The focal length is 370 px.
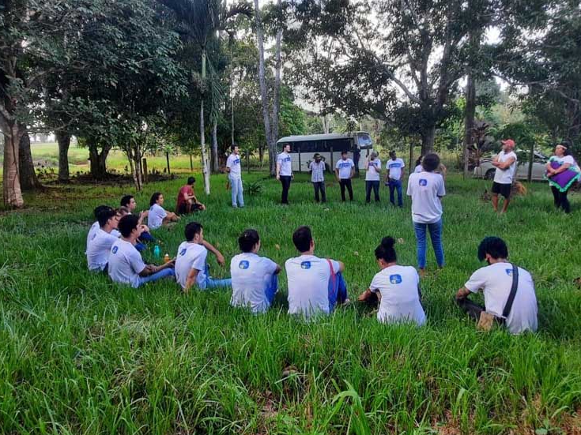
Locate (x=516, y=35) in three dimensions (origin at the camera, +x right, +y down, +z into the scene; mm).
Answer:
(7290, -5861, 11692)

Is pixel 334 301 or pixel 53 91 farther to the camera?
pixel 53 91

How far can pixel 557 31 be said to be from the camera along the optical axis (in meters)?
11.5

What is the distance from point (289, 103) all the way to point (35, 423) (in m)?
32.3

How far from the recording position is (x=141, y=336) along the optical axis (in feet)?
8.94

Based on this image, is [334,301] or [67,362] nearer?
[67,362]

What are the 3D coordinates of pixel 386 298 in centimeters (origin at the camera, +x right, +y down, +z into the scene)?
(86, 72, 329)

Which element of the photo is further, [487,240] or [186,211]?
[186,211]

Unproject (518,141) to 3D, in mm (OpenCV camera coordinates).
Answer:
(9885, -3295, 15787)

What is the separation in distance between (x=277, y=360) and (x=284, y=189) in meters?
8.61

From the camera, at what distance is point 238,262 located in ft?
12.1

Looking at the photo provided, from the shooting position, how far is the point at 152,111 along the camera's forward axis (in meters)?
13.6

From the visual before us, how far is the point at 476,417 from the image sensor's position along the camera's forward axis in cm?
206

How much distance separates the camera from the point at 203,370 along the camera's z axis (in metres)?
2.37

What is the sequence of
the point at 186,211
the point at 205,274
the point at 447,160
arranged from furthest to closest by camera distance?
the point at 447,160 → the point at 186,211 → the point at 205,274

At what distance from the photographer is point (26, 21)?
795cm

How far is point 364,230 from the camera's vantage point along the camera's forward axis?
288 inches

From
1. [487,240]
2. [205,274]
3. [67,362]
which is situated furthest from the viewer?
[205,274]

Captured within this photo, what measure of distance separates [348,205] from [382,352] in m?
7.99

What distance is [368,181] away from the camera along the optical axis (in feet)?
36.2

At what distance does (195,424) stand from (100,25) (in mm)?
9945

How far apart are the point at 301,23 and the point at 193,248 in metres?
13.1

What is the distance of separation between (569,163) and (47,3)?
37.4 ft
